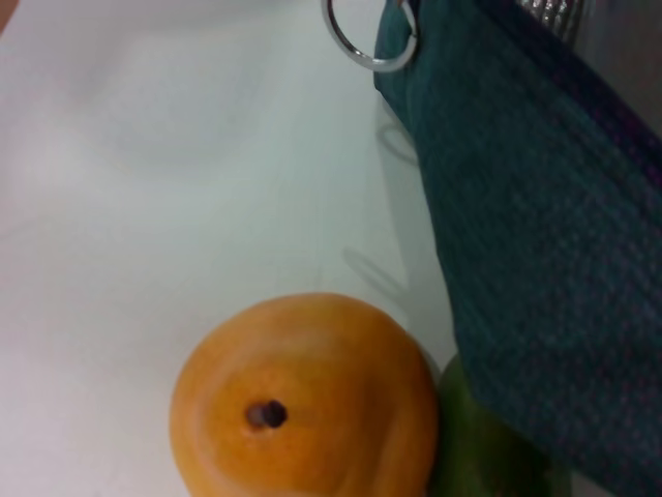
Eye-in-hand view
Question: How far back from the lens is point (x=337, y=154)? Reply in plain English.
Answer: The estimated depth of point (x=337, y=154) from the camera is 257 mm.

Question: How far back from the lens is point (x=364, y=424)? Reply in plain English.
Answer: The estimated depth of point (x=364, y=424) from the camera is 162 mm.

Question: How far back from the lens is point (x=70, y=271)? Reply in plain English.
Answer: The estimated depth of point (x=70, y=271) from the camera is 231 mm.

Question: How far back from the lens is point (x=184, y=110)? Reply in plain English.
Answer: The estimated depth of point (x=184, y=110) from the camera is 254 mm.

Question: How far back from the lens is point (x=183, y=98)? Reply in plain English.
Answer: The estimated depth of point (x=183, y=98) from the camera is 256 mm.

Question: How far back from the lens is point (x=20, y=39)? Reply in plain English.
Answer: The estimated depth of point (x=20, y=39) from the camera is 255 mm.

